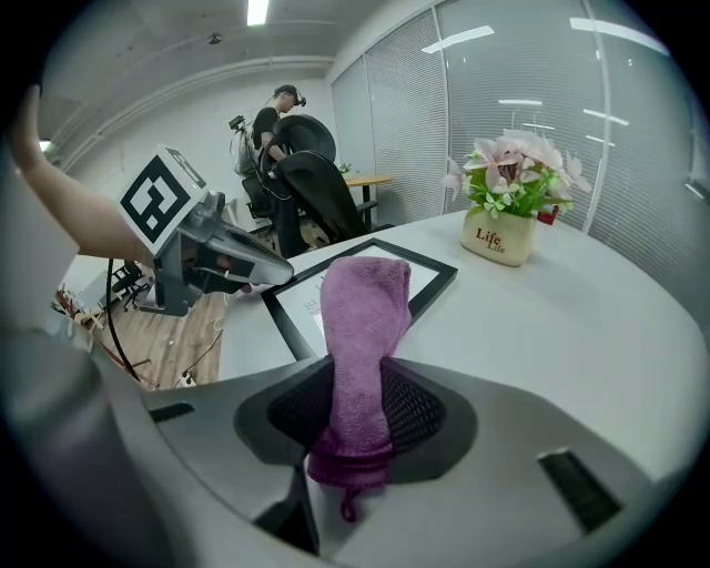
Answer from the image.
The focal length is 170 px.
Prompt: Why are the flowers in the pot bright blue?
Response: The flowers aren't blue; they are pale pink and white.

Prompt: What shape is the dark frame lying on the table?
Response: It is rectangular.

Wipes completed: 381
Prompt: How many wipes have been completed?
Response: 381 wipes have been completed.

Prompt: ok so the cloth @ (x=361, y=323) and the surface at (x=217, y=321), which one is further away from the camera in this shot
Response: surface at (x=217, y=321)

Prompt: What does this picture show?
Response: A gripper holds a purple cloth above a white table with a black-framed item and a pot of flowers on it, while a person stands by office chairs in the background.

